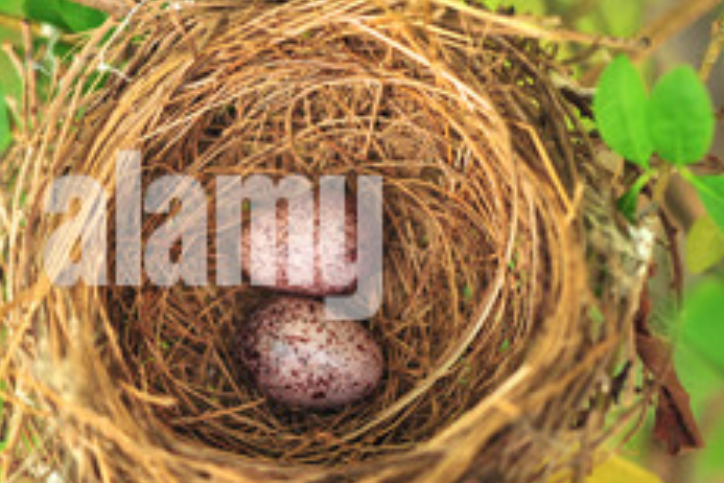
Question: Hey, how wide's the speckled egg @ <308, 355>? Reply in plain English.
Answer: My estimate is 1.6 cm.

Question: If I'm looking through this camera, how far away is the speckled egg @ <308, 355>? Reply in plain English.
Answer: Somewhere near 23.9 cm.

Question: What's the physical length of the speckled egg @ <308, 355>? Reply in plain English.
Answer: It's about 2.3 cm long.

